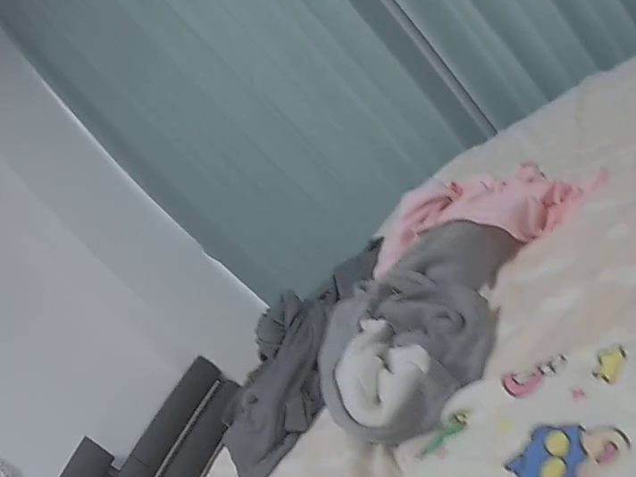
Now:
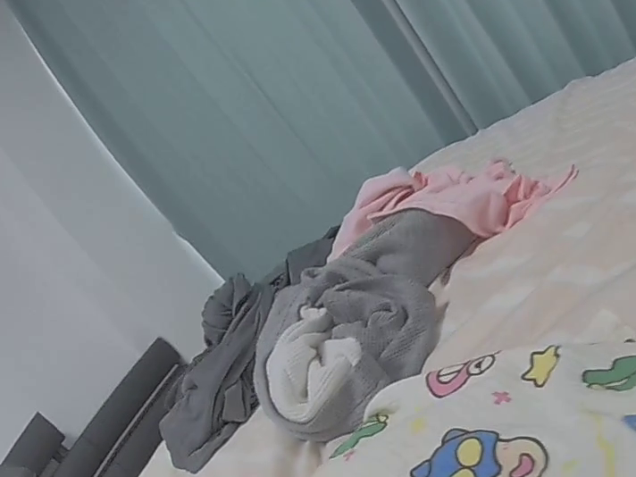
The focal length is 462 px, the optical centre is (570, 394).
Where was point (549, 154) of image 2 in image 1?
[576, 155]
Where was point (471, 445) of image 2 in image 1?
[557, 437]
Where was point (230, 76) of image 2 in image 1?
[246, 98]
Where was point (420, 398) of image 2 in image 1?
[498, 399]
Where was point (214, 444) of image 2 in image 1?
[278, 454]
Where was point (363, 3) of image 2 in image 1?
[371, 15]
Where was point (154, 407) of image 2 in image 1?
[200, 424]
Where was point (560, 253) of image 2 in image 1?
[604, 255]
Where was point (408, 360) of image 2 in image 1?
[471, 363]
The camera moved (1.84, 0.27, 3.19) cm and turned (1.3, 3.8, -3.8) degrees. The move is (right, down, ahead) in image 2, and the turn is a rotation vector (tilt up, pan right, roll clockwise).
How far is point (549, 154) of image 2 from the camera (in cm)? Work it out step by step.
In image 1: (576, 155)
Lens distortion: too large to triangulate
Depth ≈ 60.2 cm
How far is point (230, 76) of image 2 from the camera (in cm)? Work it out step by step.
In image 1: (246, 98)
Lens distortion: too large to triangulate
Depth ≈ 127.8 cm
